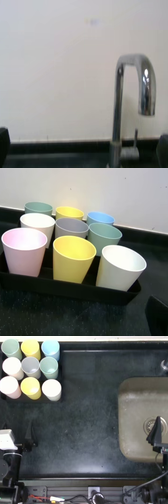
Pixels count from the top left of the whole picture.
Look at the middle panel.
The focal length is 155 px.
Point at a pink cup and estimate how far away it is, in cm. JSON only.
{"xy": [24, 250], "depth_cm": 24.8}
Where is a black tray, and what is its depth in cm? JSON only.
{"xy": [68, 290], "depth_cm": 28.3}
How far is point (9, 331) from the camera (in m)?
0.224
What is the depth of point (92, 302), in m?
0.295
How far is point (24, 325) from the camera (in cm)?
23.5
